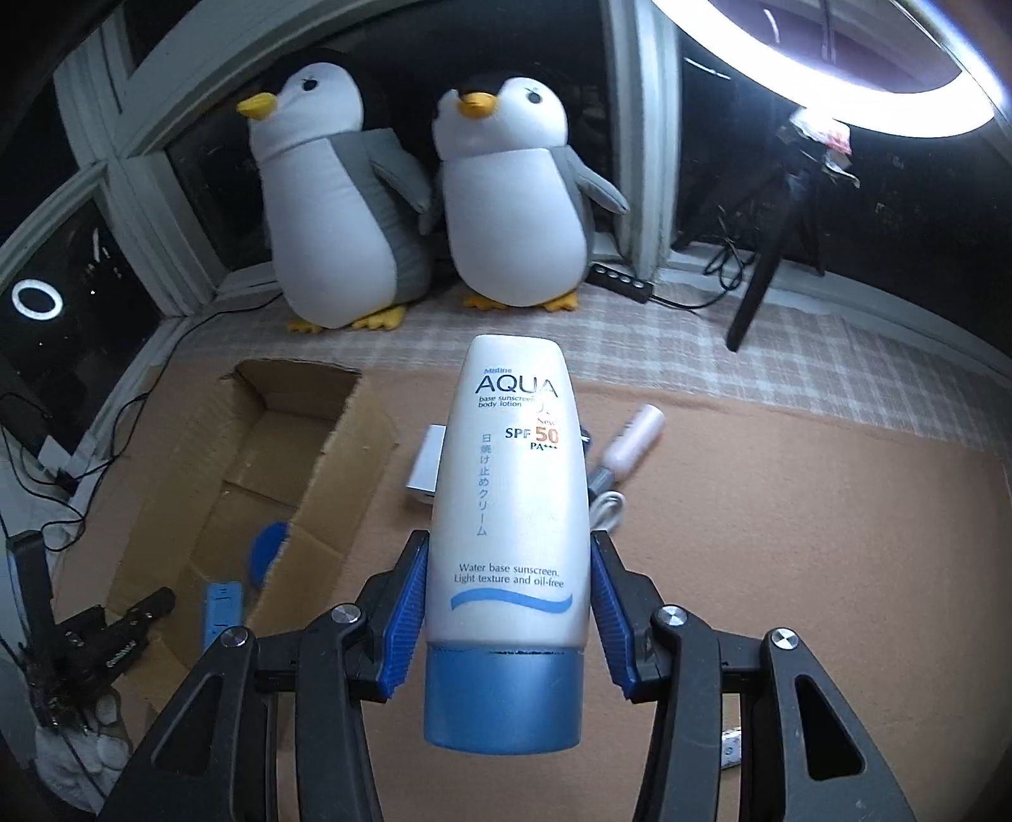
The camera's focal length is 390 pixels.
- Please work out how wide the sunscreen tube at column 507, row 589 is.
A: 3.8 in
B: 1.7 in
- B
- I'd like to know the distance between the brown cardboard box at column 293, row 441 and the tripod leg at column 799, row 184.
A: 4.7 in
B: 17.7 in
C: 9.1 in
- B
